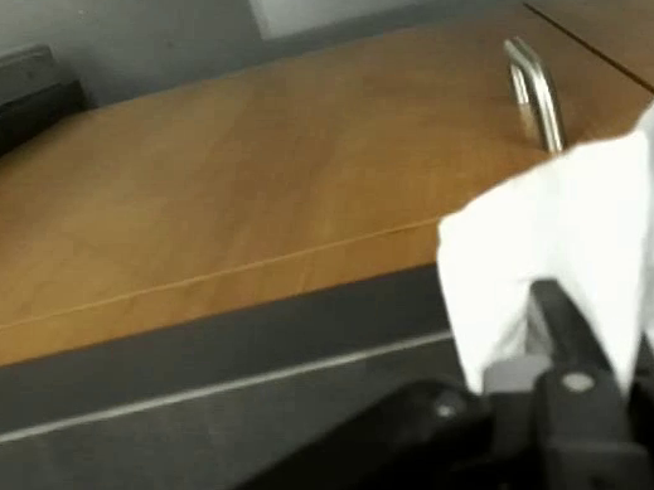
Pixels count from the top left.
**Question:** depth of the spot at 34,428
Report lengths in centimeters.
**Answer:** About 18.6 centimeters from the camera.

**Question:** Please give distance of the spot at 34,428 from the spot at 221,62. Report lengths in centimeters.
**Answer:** Roughly 85.5 centimeters.

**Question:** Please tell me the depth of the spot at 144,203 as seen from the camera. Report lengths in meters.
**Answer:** Maybe 0.479 meters.

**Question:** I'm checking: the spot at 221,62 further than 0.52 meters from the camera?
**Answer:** Yes

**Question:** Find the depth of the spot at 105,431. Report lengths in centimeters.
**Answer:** 18.4 centimeters from the camera.

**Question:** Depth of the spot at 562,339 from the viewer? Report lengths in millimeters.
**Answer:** The camera is 141 millimeters from the spot at 562,339.

